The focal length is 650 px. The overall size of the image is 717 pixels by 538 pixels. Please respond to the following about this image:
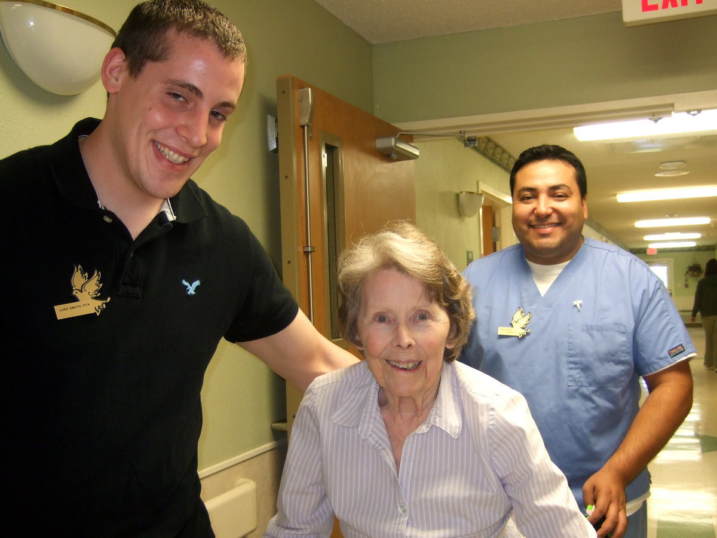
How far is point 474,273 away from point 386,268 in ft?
2.27

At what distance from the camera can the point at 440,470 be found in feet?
4.12

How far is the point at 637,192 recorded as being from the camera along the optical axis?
826 centimetres

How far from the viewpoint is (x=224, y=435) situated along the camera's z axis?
2275 mm

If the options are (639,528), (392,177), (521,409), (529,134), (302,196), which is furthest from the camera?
(529,134)

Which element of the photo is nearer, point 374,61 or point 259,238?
point 259,238

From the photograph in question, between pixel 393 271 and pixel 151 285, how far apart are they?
0.48 metres

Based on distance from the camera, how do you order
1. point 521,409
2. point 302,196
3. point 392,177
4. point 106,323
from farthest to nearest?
point 392,177 > point 302,196 > point 521,409 > point 106,323

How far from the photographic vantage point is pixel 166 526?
1154 millimetres

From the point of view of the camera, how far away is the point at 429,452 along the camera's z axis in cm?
127

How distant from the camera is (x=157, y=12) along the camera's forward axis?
113 centimetres

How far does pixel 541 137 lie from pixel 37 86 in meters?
4.51

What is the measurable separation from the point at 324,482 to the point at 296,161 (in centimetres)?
136

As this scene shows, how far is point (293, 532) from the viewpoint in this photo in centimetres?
132

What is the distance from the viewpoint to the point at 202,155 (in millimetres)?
1199

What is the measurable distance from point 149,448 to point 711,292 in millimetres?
9599

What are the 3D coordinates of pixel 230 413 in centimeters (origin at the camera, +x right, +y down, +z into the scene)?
(-46, 52, 231)

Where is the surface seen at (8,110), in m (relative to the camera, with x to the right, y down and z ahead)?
(-0.82, -0.37, 1.52)

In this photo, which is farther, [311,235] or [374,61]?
[374,61]

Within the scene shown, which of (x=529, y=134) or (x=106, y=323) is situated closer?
(x=106, y=323)

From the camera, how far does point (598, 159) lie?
6.12 metres

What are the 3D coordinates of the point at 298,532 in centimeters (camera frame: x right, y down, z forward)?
(-12, 53, 131)

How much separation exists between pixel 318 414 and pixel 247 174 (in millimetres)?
1295
